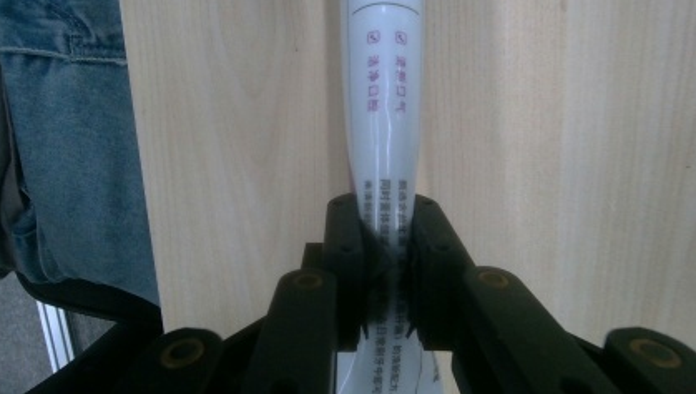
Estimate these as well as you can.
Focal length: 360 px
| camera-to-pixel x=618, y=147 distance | 14.2 cm |
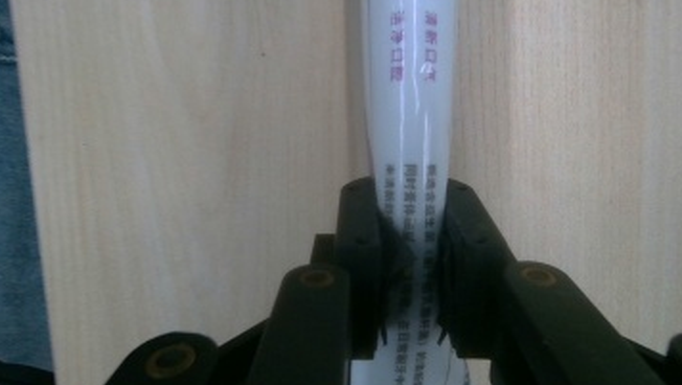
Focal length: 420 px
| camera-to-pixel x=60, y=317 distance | 15.1 cm |
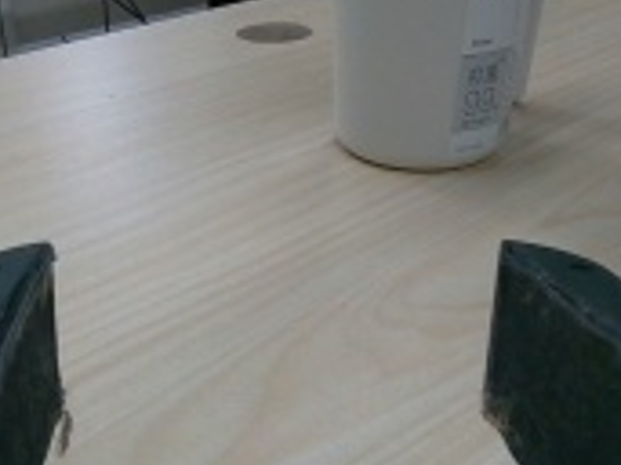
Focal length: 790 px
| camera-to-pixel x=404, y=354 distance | 21.4 cm |
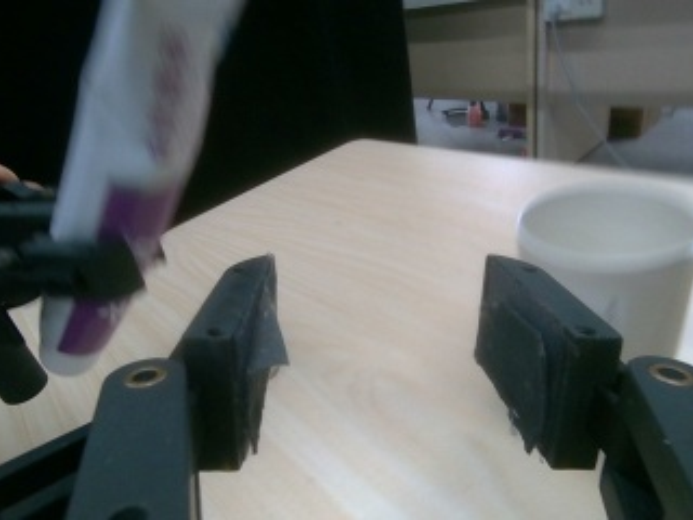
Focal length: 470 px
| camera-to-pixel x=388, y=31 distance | 132.4 cm |
